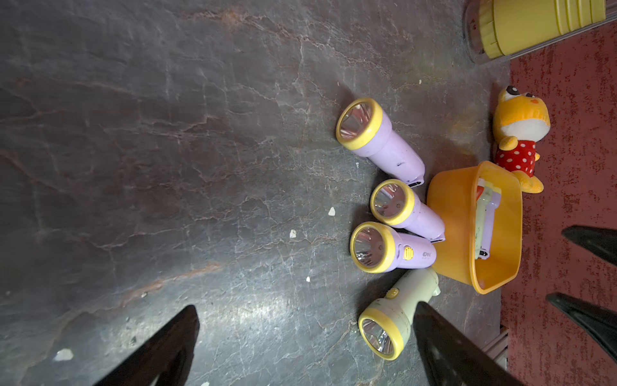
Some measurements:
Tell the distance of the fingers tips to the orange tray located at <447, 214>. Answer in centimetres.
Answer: approx 26.8 centimetres
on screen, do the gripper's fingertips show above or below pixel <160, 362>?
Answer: above
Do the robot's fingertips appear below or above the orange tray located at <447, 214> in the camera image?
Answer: below
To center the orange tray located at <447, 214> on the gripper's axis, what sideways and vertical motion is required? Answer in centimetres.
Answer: right: 18.7 centimetres, down: 6.7 centimetres
